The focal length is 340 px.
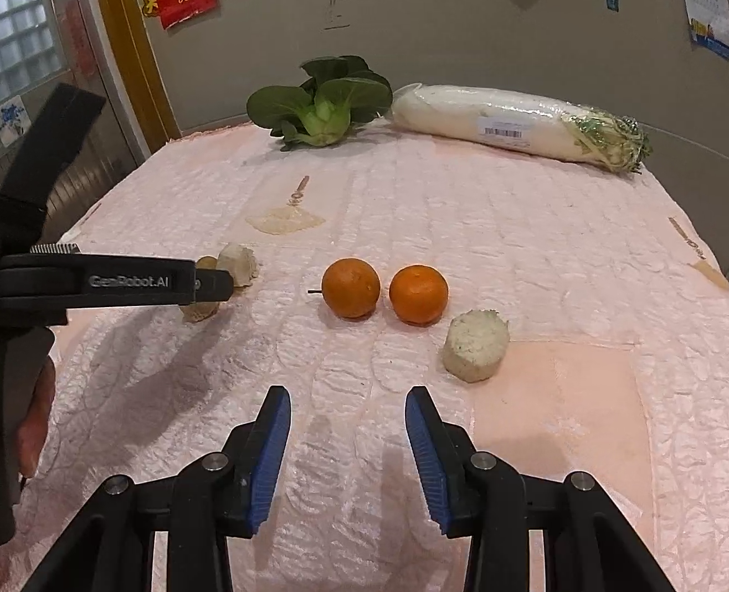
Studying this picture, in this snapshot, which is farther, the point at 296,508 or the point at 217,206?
the point at 217,206

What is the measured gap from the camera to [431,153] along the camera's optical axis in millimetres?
352

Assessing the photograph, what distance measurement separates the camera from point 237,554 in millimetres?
109

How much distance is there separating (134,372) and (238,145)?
404mm

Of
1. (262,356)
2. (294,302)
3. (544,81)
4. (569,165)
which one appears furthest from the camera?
(544,81)

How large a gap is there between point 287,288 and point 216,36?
71.8cm

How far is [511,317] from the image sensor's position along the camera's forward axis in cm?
18.4

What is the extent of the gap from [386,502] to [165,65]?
0.95 meters

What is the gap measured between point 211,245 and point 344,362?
175 mm

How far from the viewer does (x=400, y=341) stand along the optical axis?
18.4cm

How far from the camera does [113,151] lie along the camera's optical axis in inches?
22.93

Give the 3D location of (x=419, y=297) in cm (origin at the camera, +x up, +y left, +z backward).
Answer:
(-0.1, -2.9, -17.8)

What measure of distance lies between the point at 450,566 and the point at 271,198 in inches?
12.81

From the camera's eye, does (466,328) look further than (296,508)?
Yes

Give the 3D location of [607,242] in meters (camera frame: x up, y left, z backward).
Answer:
(0.045, -0.195, -0.220)

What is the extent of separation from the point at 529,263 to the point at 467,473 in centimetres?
17.8

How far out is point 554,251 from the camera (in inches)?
8.64

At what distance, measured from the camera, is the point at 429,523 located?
115 millimetres

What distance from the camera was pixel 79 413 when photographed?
0.16 metres

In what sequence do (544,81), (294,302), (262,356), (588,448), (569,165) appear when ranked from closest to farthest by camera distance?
(588,448) → (262,356) → (294,302) → (569,165) → (544,81)

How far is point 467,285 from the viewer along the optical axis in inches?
8.16

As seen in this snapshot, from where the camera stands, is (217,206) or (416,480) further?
(217,206)

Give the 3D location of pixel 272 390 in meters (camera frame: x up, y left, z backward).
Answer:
(-0.033, 0.032, -0.112)
